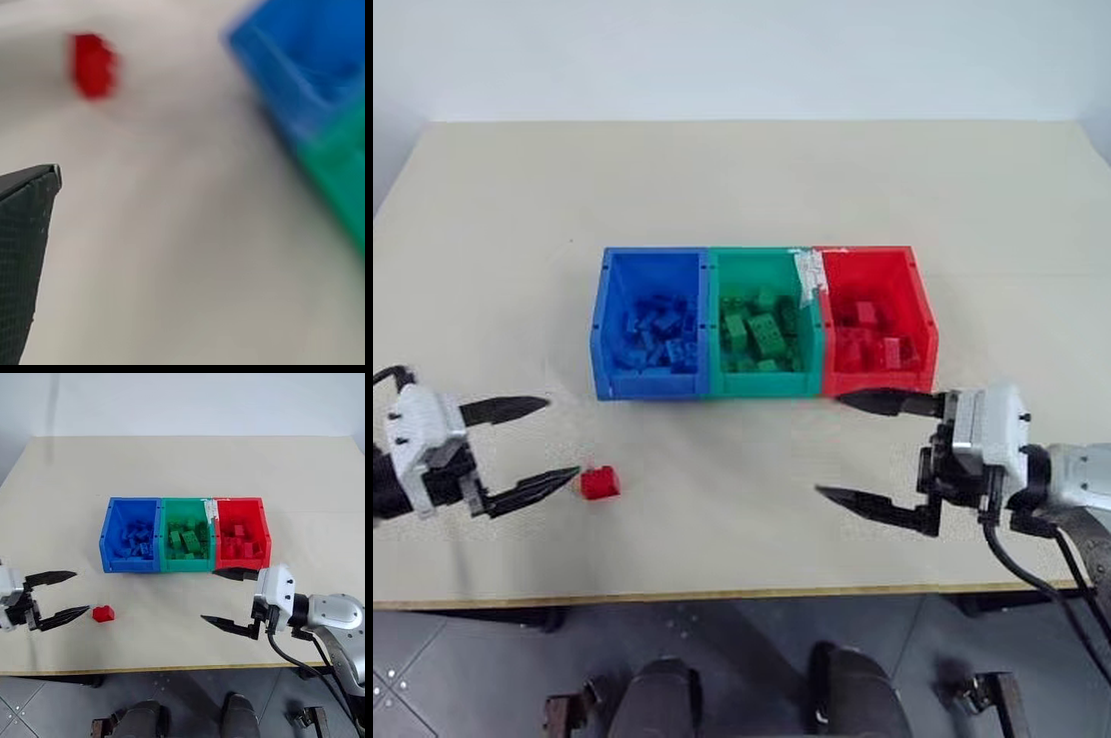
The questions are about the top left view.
The red block near (92, 65) width?
1: 52 millimeters
2: 30 millimeters
Answer: 2: 30 millimeters
